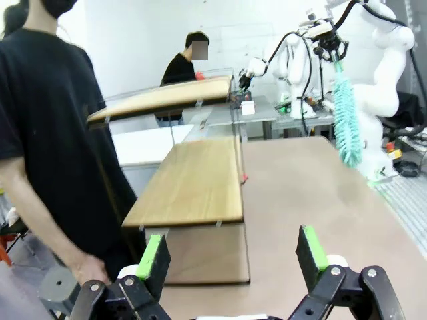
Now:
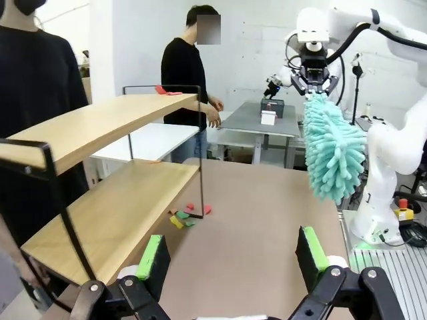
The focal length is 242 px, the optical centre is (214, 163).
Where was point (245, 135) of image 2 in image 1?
[229, 128]
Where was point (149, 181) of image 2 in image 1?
[208, 152]
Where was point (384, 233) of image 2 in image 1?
[383, 170]
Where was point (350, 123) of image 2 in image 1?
[320, 99]
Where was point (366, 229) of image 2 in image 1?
[368, 170]
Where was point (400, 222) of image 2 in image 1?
[392, 160]
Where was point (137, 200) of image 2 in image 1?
[210, 164]
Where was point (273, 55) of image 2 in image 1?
[234, 52]
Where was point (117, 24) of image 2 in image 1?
[90, 42]
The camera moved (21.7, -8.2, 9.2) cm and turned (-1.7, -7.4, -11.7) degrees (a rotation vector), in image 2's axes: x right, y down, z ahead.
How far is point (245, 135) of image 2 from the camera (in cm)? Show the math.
In image 1: (229, 128)
Lens distortion: small
Without the rotation = (229, 128) rotated by (1.7, 7.4, 11.7) degrees = (268, 127)
Parallax in x = 268 − 245 = 23 px
Pixels from centre = 268 − 214 = 54 px
Depth = (focal length × move right − pixels from centre × move ahead) / parallax = (242 × 21.7 − 54 × 9.2) / 23 = (5251.4 − 496.8) / 23 = 4754.6 / 23 = 206.7 cm
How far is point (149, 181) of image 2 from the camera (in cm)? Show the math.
In image 1: (208, 152)
Lens distortion: small
Without the rotation = (208, 152) rotated by (1.7, 7.4, 11.7) degrees = (242, 147)
Parallax in x = 242 − 149 = 93 px
Pixels from centre = 242 − 214 = 28 px
Depth = (focal length × move right − pixels from centre × move ahead) / parallax = (242 × 21.7 − 28 × 9.2) / 93 = (5251.4 − 257.6) / 93 = 4993.8 / 93 = 53.7 cm
